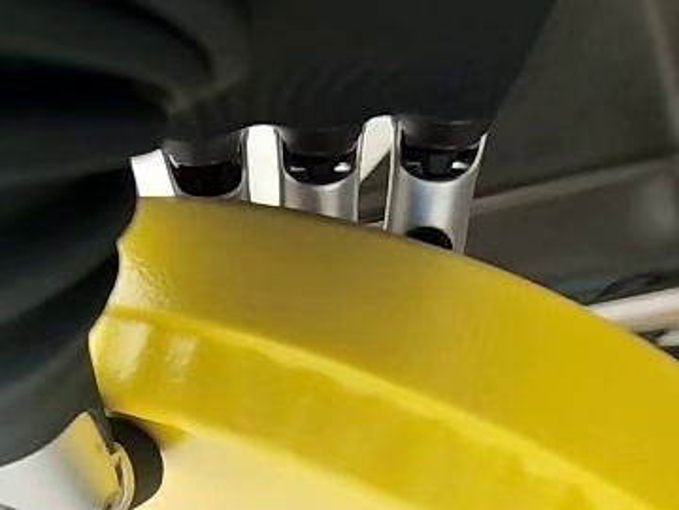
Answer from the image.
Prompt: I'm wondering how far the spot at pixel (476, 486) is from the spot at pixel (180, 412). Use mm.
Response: Roughly 46mm.

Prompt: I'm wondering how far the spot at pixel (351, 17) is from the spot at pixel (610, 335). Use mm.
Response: Roughly 63mm.

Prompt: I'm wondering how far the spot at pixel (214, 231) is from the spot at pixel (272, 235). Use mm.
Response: Roughly 11mm.

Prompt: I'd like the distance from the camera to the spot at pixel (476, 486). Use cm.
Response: Maybe 8.1cm.

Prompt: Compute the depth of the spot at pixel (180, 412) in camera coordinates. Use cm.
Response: The spot at pixel (180, 412) sits about 9.1cm away.

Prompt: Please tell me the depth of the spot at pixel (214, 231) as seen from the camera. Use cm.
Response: About 10.3cm from the camera.

